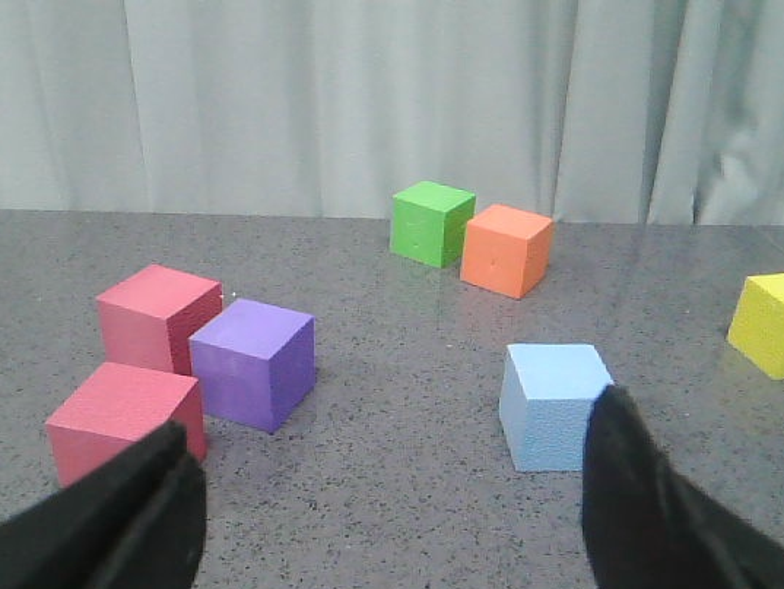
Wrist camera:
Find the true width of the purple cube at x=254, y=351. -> 90 millimetres
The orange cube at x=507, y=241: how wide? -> 84 millimetres
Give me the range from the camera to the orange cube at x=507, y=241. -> 629 millimetres
